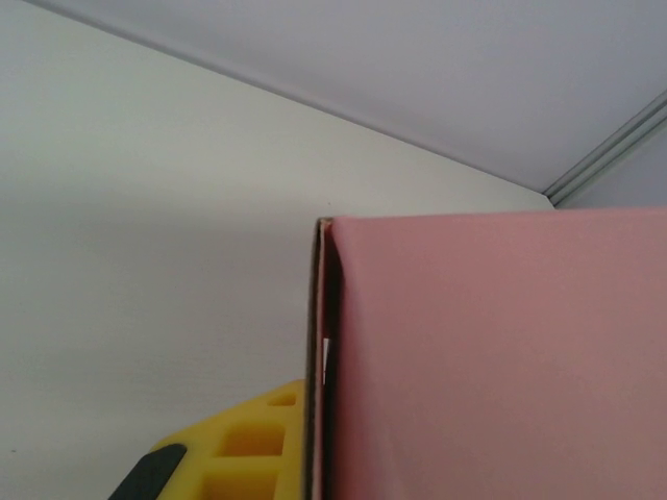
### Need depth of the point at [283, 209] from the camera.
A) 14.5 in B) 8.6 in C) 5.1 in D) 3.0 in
A) 14.5 in

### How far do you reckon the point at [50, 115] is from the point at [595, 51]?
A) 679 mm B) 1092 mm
A) 679 mm

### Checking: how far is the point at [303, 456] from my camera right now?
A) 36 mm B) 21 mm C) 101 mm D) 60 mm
D) 60 mm

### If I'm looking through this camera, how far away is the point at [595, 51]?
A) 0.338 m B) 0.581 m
B) 0.581 m

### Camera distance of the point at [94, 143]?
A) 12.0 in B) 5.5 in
A) 12.0 in

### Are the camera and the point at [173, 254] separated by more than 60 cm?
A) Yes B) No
B) No

